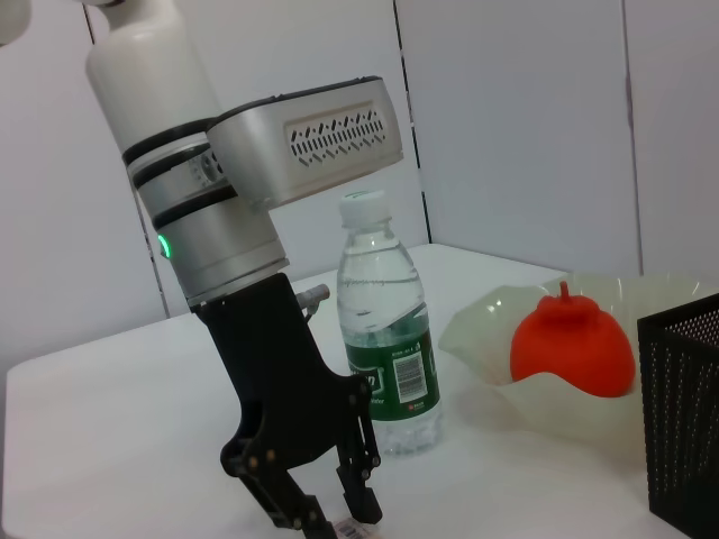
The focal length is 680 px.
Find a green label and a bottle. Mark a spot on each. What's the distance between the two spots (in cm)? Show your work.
Green label: pixel (400, 371), depth ≈ 44.2 cm
Bottle: pixel (380, 292), depth ≈ 43.4 cm
Gap in the image plane ≈ 5.3 cm
Depth gap = 44.2 - 43.4 = 0.8 cm
Total distance = √(gap in the image plane² + depth gap²) = √(5.3² + 0.8²) = 5.4 cm
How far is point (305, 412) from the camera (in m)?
0.32
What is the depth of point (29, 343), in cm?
82.9
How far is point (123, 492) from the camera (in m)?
0.48
